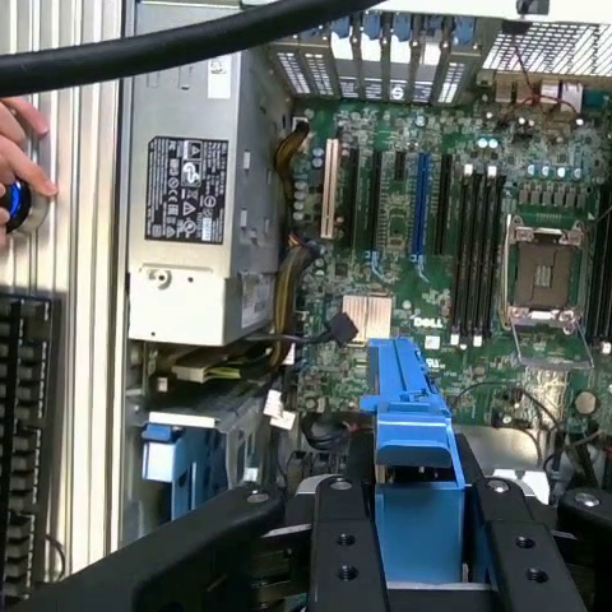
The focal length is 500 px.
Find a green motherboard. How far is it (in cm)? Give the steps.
Location: (416, 196)
Edge pixels: (466, 424), (477, 102)
Size in the image = sqrt((477 - 466)^2 + (424 - 102)^2) = 322 px
Actual size ≈ 29.4 cm
Distance from the camera = focal length * actual size / size in the image = 500 * 29.4 / 322 = 45.7 cm
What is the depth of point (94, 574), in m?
0.076
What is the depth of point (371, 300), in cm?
45.6
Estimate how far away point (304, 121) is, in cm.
40.1
